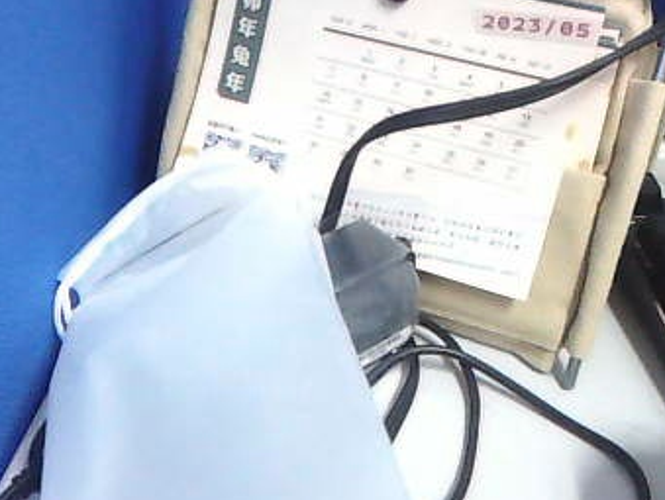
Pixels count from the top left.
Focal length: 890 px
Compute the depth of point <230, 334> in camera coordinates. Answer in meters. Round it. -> It's roughly 0.29 m from the lens.
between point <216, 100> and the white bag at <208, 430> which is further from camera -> Farther: point <216, 100>
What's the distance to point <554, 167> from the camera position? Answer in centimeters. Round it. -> 34 cm from the camera.
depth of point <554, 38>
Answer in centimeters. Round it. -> Its depth is about 33 cm.
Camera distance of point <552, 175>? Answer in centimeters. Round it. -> 34 cm from the camera.
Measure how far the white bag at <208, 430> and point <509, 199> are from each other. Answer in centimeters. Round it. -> Looks like 15 cm.
